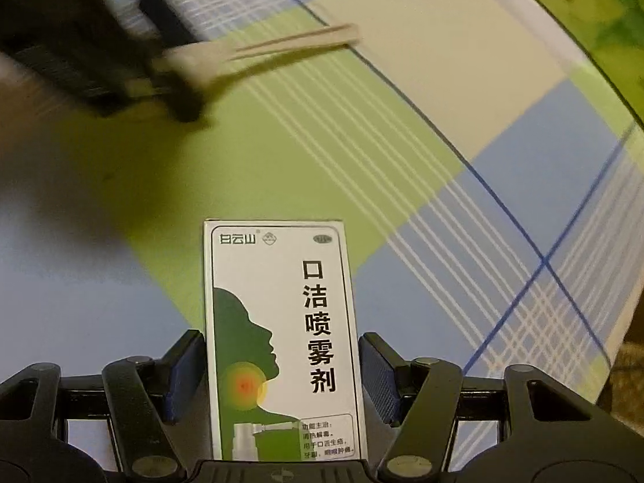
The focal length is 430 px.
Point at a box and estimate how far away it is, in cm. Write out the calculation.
Pixel: (286, 347)
Edge pixels: (207, 343), (356, 336)
Apparent size = sqrt((356 - 207)^2 + (343 - 336)^2) = 149 px
Physical size: about 4.7 cm
Distance = focal length * physical size / apparent size = 430 * 4.7 / 149 = 13.6 cm
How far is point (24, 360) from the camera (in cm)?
15.3
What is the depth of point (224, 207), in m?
0.195
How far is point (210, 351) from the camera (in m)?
0.127
